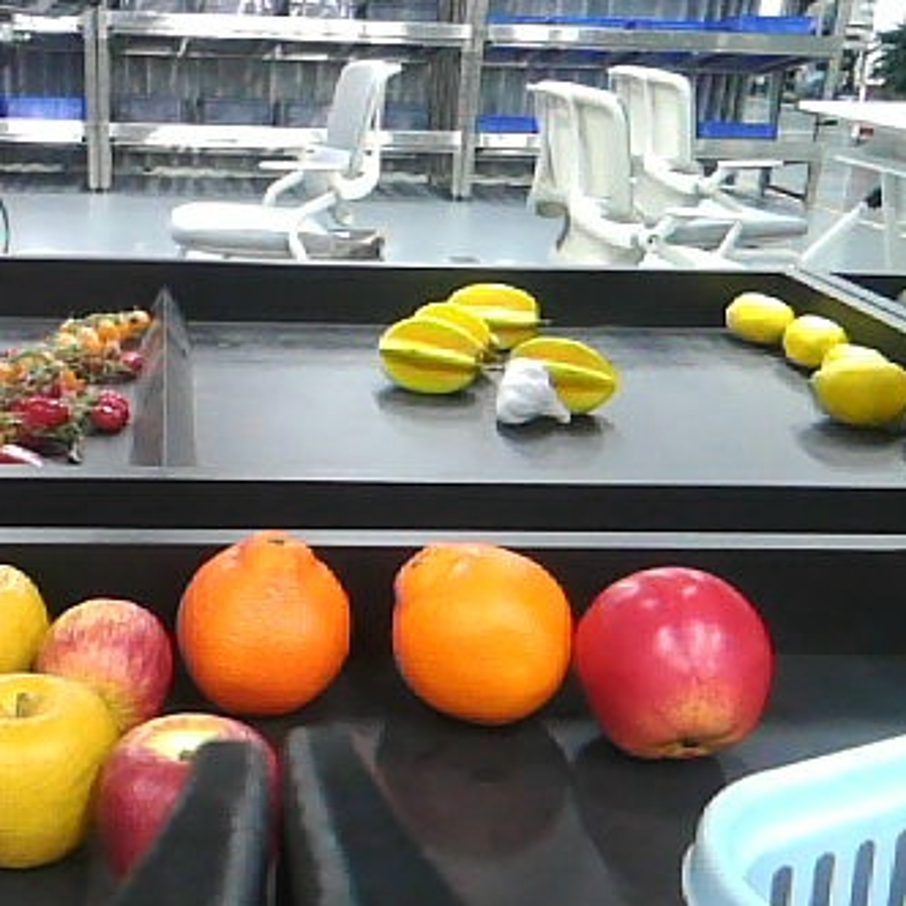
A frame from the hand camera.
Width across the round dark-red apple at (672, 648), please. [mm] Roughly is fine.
Approx. 93 millimetres.

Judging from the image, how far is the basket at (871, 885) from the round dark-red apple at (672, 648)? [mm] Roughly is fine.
Approx. 249 millimetres.

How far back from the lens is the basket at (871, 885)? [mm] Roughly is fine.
Approx. 401 millimetres.

